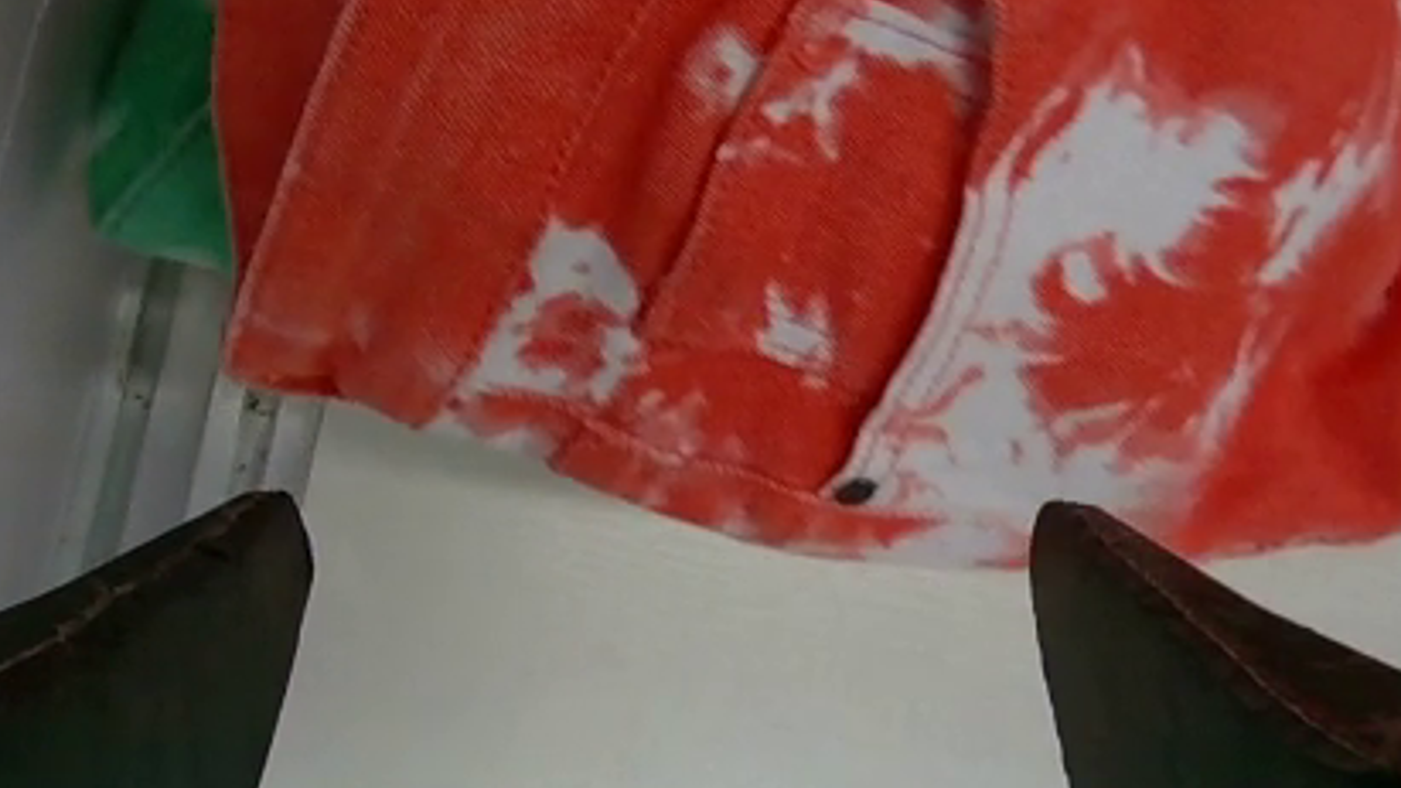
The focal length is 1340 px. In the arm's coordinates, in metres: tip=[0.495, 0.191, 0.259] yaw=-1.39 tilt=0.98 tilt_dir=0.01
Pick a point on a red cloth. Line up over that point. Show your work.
Red cloth: pixel (891, 46)
Where the gripper would land: (497, 502)
Error right in the picture ≈ 0.041 m
Error up in the picture ≈ 0.070 m
Picture right, in the arm's axes = (cos(yaw), sin(yaw)) = (cos(-1.39), sin(-1.39)) = (0.180, -0.984)
Picture up, in the arm's axes = (-sin(yaw), cos(yaw)) = (0.984, 0.180)
Move = error right · picture right + error up · picture up = 0.041 · (0.180, -0.984) + 0.070 · (0.984, 0.180) = (0.076, -0.028) m
New position = tip + move = (0.495, 0.191) + (0.076, -0.028) = (0.571, 0.163) m
Distance to move = √(0.076² + (-0.028)²) = 0.081 m
Lined up before the move (within 0.02 m)? 0.081 ≥ 0.02, so no
